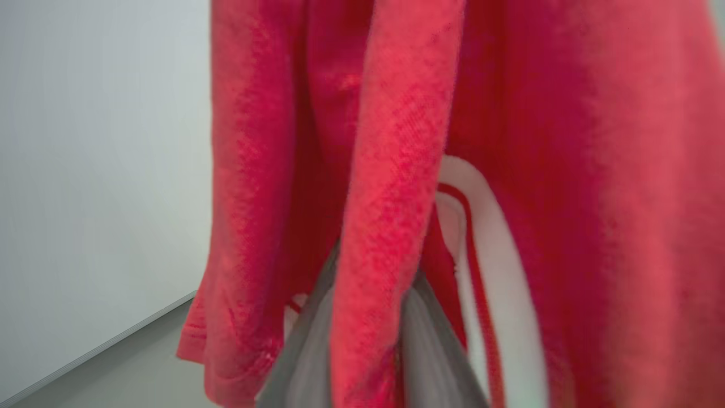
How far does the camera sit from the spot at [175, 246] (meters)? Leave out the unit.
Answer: 0.578
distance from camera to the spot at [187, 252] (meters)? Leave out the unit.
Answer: 0.606
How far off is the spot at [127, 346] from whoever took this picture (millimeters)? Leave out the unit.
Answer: 518
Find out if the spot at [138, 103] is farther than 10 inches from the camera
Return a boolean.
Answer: True
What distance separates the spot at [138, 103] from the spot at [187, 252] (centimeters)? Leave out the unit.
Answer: 30.8
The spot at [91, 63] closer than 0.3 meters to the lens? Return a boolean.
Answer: False
